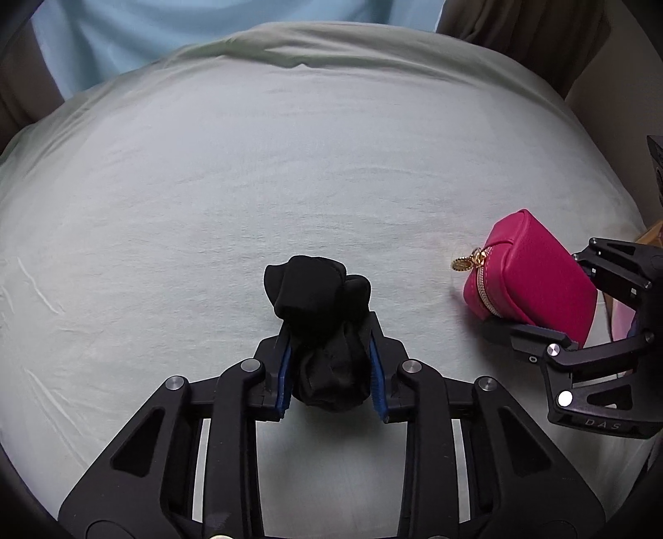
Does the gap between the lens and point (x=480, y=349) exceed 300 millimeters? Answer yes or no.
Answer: No.
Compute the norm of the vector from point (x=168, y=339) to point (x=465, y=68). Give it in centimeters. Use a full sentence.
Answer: The 3D distance between point (x=168, y=339) and point (x=465, y=68) comes to 52.9 centimeters.
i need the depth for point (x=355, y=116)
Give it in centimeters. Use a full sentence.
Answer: From where the picture was taken, point (x=355, y=116) is about 21.8 centimeters away.
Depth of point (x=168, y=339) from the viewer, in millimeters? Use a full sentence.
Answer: The distance between the lens and point (x=168, y=339) is 120 millimeters.
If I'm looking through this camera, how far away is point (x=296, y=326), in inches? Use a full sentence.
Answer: Relative to the camera, point (x=296, y=326) sits at a depth of 3.7 inches.
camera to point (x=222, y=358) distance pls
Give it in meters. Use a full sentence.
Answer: The camera sees point (x=222, y=358) at a depth of 0.121 meters.
